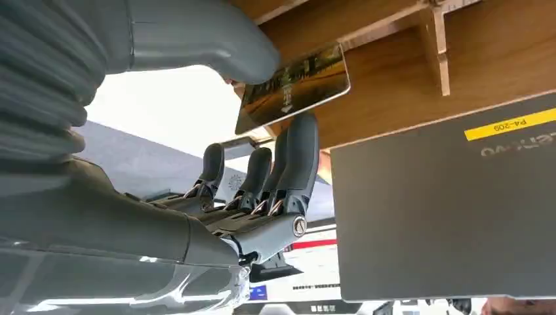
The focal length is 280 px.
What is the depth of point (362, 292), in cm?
26.1
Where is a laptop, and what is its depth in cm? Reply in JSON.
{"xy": [446, 210], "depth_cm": 26.1}
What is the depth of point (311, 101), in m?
0.12
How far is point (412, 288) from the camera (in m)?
0.24
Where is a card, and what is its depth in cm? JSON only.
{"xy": [292, 86], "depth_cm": 13.2}
